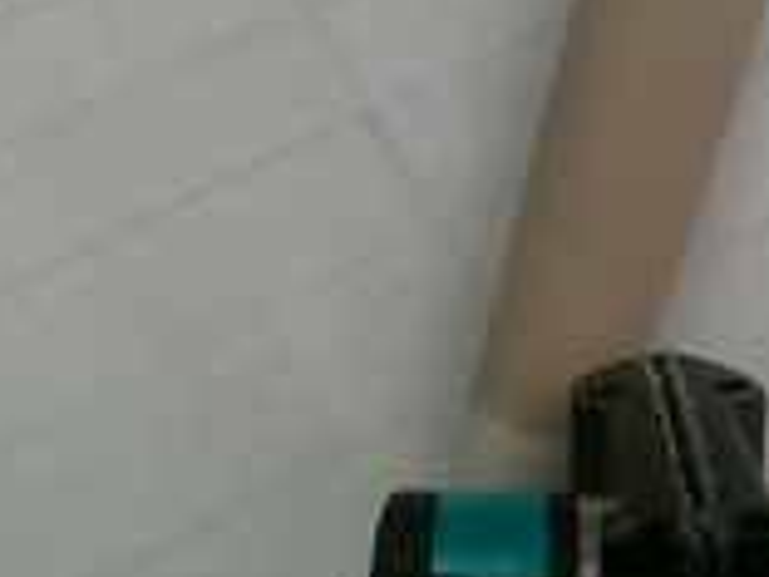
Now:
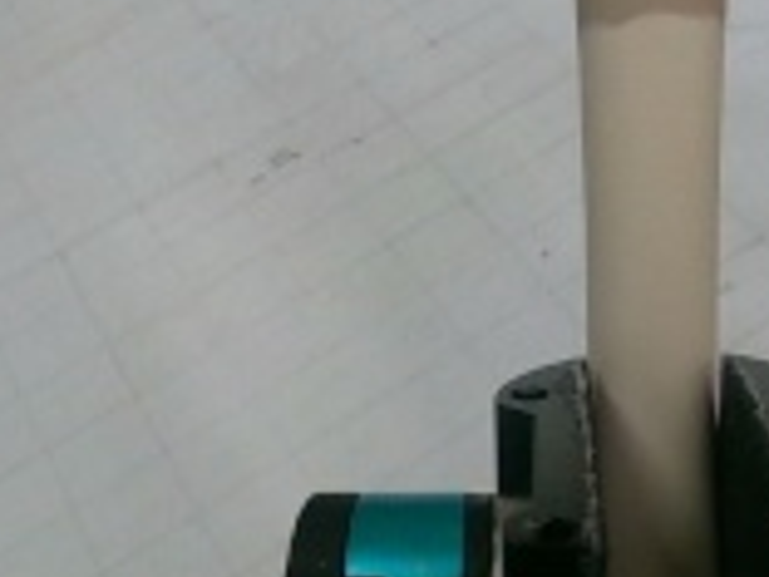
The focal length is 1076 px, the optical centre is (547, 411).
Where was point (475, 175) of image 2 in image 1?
[393, 61]
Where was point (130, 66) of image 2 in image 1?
out of view
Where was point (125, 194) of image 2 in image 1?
out of view
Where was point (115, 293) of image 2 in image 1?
out of view
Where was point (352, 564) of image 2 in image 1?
on the gripper
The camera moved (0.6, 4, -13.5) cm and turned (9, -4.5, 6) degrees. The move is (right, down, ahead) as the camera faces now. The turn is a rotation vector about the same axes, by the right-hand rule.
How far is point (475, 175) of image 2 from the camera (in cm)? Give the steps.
In image 1: (393, 61)
Lens distortion: small
Corrected for the turn = (393, 61) rotated by (-9, 4.5, -6) degrees = (457, 255)
Parallax in y = 255 - 175 = 80 px
Pixels from centre = 255 - 411 = -156 px
Depth = (focal length · move down - pixels from centre · move ahead) / parallax = (1076 · 4 - (-156) · (-13.5)) / 80 = (4304 - 2106) / 80 = 2198 / 80 = 27.5 cm
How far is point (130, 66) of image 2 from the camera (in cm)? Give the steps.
In image 1: out of view, so can't triangulate
Depth by eye ≈ 32.4 cm
